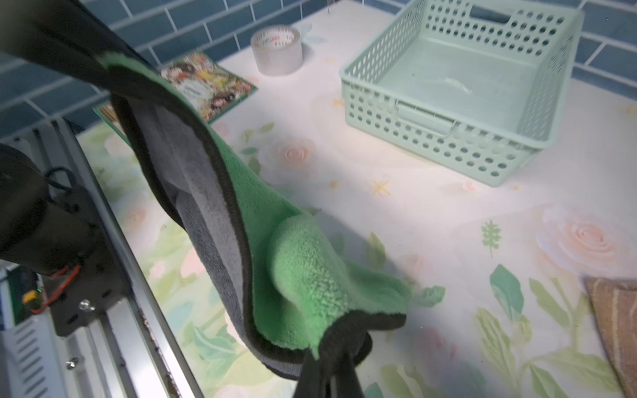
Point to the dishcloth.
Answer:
(293, 275)

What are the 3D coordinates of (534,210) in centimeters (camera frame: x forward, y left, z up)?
(28.0, -26.9, -0.6)

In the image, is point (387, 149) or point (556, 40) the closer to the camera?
point (387, 149)

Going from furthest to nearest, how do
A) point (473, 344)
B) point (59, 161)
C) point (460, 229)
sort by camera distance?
point (59, 161) > point (460, 229) > point (473, 344)

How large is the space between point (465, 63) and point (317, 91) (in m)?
0.293

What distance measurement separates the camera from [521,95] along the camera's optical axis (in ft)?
1.253

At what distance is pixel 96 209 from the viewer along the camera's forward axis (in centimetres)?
31.2

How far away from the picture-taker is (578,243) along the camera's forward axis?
25.7 cm

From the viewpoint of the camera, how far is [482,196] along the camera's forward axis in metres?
0.293

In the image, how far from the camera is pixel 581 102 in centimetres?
37.0

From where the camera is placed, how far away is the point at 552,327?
0.718 feet

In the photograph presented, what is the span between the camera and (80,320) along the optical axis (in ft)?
0.776

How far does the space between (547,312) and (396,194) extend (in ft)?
0.614

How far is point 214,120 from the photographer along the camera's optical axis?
395 millimetres

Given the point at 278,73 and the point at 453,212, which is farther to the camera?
the point at 278,73

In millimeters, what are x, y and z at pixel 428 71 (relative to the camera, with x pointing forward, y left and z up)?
(428, -208, 239)

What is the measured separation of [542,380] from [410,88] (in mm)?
402

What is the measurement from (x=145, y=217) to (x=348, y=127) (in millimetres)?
325
